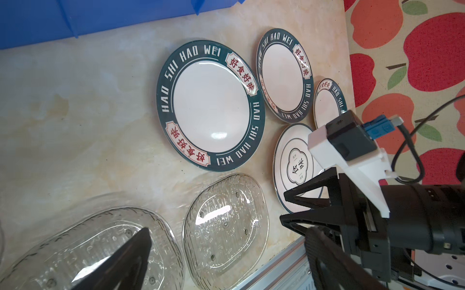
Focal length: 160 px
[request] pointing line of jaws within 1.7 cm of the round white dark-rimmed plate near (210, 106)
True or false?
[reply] false
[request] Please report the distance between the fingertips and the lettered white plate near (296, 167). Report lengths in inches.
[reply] 11.8 in
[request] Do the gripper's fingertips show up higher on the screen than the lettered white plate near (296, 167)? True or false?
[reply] false
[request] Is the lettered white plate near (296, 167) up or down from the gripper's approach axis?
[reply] down
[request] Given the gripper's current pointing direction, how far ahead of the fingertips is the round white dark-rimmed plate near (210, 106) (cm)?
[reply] 18.6 cm
